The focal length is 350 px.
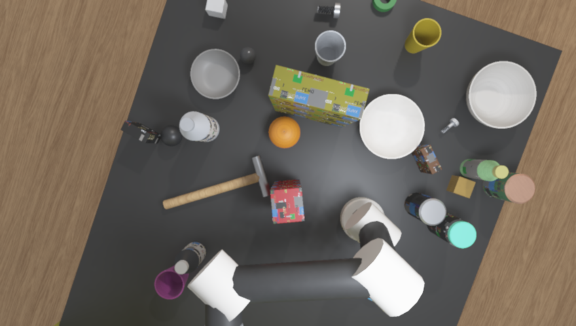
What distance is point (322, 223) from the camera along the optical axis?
3.229 ft

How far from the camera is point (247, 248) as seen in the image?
0.990 metres

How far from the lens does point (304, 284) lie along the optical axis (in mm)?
606

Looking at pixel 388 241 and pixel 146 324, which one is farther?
pixel 146 324

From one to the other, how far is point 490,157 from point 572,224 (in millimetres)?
1414

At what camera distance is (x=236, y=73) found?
3.129ft

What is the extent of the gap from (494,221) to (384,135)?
1.270 ft

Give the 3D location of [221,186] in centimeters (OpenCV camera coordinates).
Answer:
(-18.1, 6.3, 95.9)

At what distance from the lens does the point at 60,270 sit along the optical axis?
1.968 metres

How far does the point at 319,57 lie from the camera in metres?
0.874

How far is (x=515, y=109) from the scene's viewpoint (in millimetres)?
934

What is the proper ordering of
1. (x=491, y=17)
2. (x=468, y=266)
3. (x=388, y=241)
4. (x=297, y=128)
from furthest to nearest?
(x=491, y=17) → (x=468, y=266) → (x=297, y=128) → (x=388, y=241)

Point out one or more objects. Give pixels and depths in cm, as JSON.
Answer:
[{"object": "cup", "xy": [423, 35], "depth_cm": 93.5}, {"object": "box", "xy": [286, 202], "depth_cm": 76.9}, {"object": "bottle", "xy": [198, 127], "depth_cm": 82.1}]

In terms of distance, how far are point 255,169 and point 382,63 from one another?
44.9 cm

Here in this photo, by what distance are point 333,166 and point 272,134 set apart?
19.5 cm

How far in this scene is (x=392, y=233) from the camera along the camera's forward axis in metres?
0.806

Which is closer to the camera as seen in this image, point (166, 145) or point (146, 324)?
point (166, 145)

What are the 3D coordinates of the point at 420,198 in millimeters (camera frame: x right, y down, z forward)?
(334, 90, 892)
